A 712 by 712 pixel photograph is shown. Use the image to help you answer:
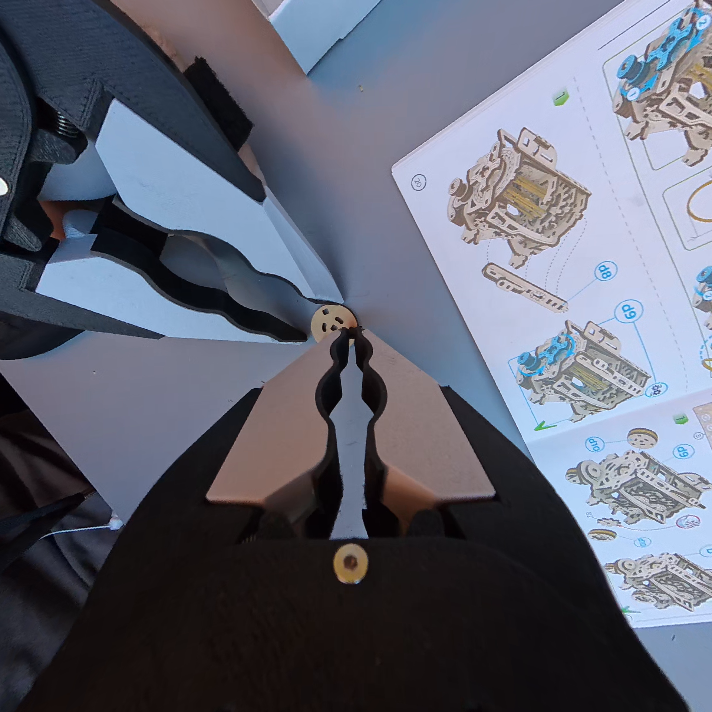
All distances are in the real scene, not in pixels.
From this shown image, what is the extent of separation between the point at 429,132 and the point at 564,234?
72 millimetres

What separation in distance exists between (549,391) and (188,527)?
15.6 centimetres

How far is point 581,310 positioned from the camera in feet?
0.44

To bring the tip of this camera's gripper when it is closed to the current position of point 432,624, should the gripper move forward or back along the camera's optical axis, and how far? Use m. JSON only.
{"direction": "back", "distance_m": 0.110}

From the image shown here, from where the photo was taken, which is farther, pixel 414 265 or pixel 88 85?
pixel 414 265

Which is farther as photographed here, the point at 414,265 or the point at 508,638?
the point at 414,265

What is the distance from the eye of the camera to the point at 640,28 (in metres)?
0.10

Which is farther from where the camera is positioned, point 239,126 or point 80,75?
point 239,126

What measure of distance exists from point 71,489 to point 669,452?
456mm

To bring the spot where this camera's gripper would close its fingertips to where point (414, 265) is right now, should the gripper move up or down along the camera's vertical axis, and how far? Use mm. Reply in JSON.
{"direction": "up", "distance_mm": 31}

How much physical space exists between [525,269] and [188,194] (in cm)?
13.5

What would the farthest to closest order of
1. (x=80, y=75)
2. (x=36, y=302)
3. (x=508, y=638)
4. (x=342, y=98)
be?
(x=342, y=98), (x=36, y=302), (x=80, y=75), (x=508, y=638)

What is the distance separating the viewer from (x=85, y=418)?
229mm

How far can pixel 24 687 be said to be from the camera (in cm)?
22.2

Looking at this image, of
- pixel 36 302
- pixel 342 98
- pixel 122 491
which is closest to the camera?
pixel 36 302

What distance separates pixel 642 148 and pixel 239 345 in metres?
0.20

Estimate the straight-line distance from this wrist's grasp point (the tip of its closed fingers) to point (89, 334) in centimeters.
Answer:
18.3

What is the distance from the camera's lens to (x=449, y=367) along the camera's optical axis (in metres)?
0.16

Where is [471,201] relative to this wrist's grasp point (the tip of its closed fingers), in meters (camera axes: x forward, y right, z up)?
(-0.023, 0.052, 0.055)

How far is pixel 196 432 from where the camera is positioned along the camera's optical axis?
0.21 m

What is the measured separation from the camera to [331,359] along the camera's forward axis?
109mm

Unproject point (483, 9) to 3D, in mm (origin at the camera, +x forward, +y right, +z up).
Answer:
(110, 47, 127)

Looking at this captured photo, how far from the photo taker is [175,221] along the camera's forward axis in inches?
3.74

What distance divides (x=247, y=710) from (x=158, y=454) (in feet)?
0.77

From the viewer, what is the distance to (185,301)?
0.385ft

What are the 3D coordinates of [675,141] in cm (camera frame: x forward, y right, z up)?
(11.0, 11.8, 7.9)

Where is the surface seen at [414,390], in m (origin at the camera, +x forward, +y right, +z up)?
(0.095, 0.019, -0.011)
